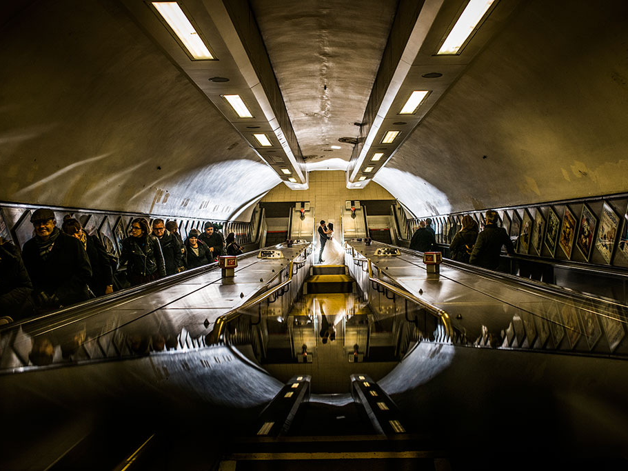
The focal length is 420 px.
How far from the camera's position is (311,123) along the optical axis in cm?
1029

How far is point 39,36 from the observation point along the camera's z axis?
3.60 m

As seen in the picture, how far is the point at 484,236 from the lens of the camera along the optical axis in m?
6.49

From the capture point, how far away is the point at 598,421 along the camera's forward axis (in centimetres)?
156

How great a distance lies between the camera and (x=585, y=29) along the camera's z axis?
3.63 m

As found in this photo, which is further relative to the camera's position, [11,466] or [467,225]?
[467,225]

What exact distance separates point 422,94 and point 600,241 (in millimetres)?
3310

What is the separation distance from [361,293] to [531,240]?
3820 mm

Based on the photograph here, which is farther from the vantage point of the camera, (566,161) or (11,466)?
(566,161)

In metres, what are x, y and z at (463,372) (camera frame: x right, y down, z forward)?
(0.80, 0.73, 2.21)

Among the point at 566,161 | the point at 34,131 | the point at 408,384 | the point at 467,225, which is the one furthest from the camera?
the point at 467,225

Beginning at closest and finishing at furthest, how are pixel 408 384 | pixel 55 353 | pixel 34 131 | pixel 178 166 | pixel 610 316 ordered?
pixel 408 384
pixel 55 353
pixel 610 316
pixel 34 131
pixel 178 166

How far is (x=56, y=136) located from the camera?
5.00 metres

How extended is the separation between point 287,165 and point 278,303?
672cm

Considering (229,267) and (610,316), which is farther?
(229,267)

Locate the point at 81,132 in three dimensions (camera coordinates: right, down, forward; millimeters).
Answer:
(-2886, -1277, 5295)

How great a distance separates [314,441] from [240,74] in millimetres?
4429

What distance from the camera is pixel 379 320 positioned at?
438 cm

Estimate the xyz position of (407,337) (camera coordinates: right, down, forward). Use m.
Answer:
(0.73, 0.80, 3.23)

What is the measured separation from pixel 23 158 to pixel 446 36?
187 inches

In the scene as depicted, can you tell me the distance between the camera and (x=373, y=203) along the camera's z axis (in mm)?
24140

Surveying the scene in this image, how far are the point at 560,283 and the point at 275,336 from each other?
224 inches

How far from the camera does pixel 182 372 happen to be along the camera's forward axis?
2.28 meters
